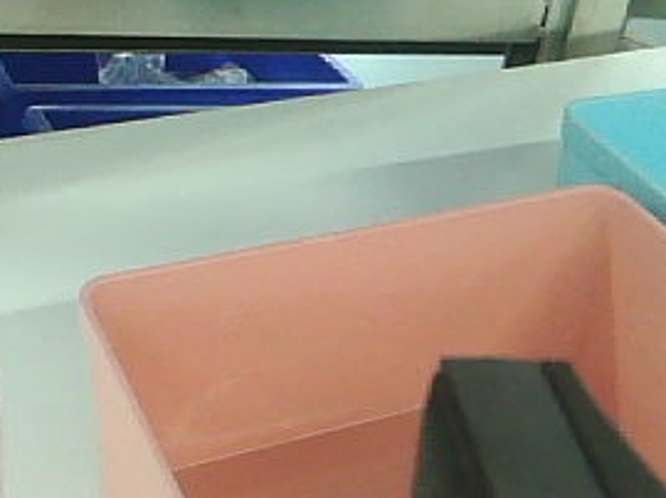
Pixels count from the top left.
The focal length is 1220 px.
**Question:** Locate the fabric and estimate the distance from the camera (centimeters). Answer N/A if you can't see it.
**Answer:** N/A

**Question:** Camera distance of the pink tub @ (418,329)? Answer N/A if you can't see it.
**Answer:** approximately 48.9 centimetres

